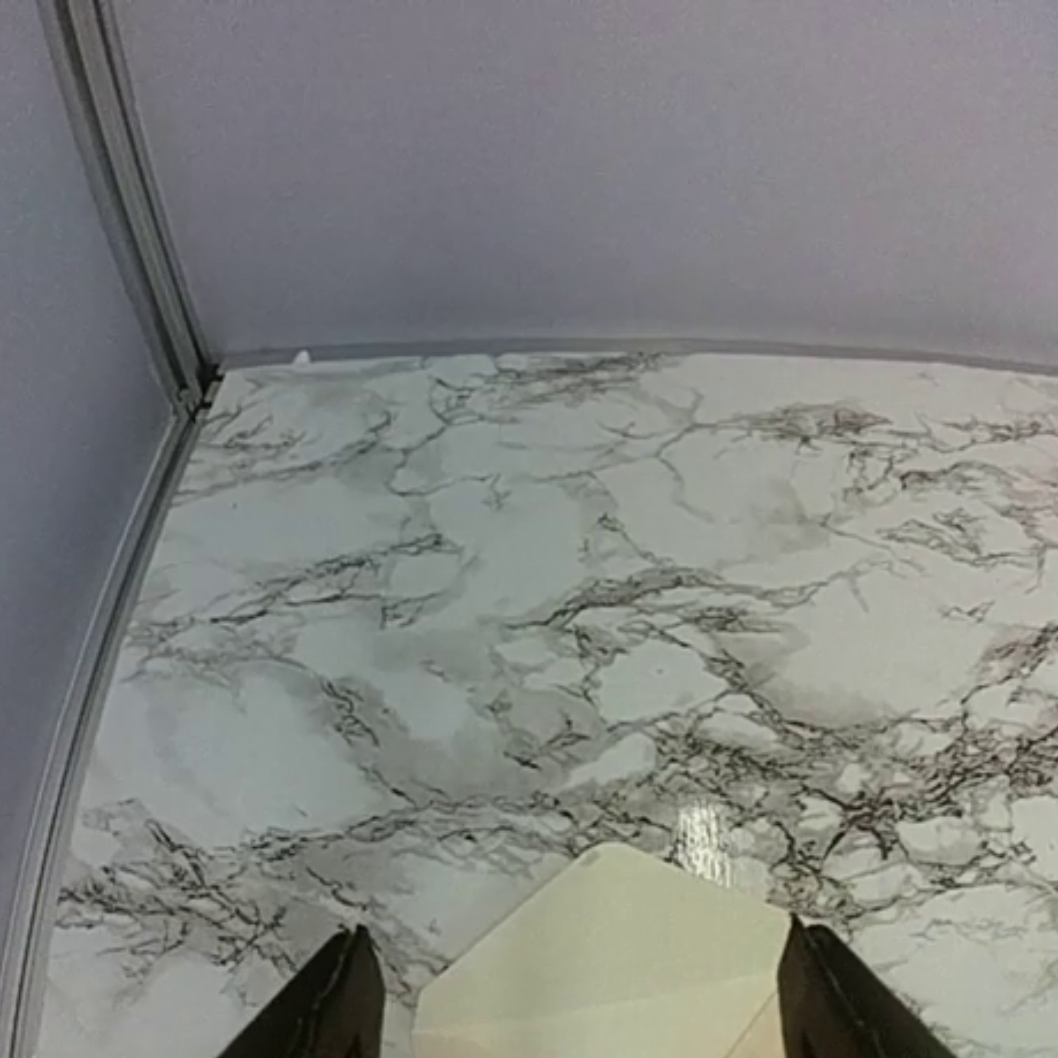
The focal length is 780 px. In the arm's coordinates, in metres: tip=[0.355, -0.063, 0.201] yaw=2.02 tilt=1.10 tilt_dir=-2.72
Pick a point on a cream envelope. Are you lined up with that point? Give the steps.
Cream envelope: pixel (622, 990)
Where the gripper would land if lowered straight down: (566, 1048)
Gap right in the picture ≈ 0.021 m
Gap up in the picture ≈ 0.023 m
Picture right, in the arm's axes = (cos(yaw), sin(yaw)) = (cos(2.02), sin(2.02)) = (-0.434, 0.901)
Picture up, in the arm's axes = (-sin(yaw), cos(yaw)) = (-0.901, -0.434)
Move = gap right × picture right + gap up × picture up = 0.021 × (-0.434, 0.901) + 0.023 × (-0.901, -0.434) = (-0.030, 0.009) m
Target = tip + move = (0.355, -0.063) + (-0.030, 0.009) = (0.325, -0.054) m
Distance to move = √((-0.030)² + 0.009²) = 0.031 m
Lined up (within 0.02 m)? 0.031 ≥ 0.02, so no
